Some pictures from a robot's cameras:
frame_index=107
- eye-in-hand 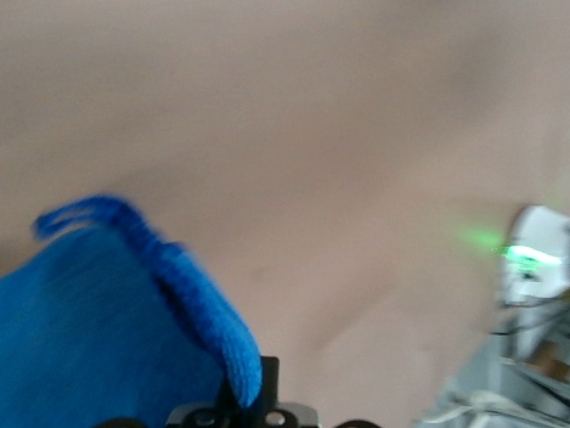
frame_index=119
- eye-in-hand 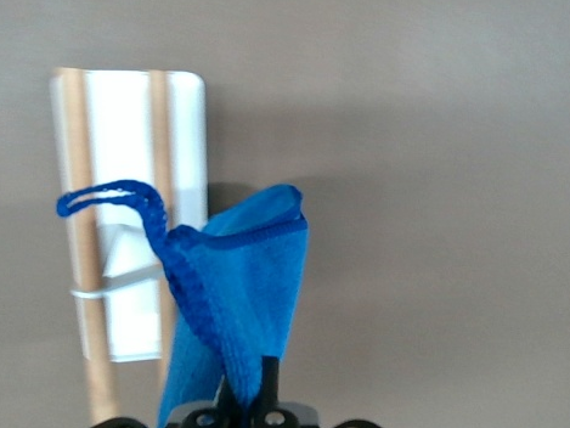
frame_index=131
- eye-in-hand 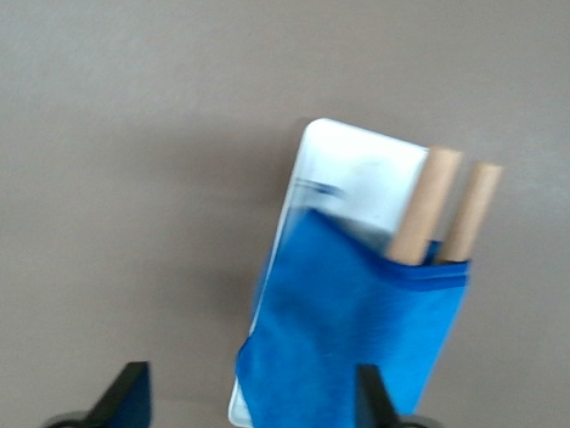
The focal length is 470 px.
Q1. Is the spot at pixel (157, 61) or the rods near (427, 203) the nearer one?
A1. the rods near (427, 203)

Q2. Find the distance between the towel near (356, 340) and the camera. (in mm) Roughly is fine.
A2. ~229mm

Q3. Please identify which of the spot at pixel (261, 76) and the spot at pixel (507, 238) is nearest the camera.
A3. the spot at pixel (261, 76)

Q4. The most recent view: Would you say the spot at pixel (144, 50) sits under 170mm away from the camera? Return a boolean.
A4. false

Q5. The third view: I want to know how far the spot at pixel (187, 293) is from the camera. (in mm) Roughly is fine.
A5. ~345mm

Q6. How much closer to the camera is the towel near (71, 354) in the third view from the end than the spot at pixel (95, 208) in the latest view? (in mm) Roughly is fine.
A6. 53mm

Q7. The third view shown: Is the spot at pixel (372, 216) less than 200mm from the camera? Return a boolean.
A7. false

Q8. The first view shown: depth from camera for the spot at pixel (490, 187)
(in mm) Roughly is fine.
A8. ~862mm

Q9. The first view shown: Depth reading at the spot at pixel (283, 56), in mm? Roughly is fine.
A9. ~513mm

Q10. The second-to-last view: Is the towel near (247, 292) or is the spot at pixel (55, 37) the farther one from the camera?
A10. the spot at pixel (55, 37)

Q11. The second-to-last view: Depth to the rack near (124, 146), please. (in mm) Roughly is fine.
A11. ~362mm

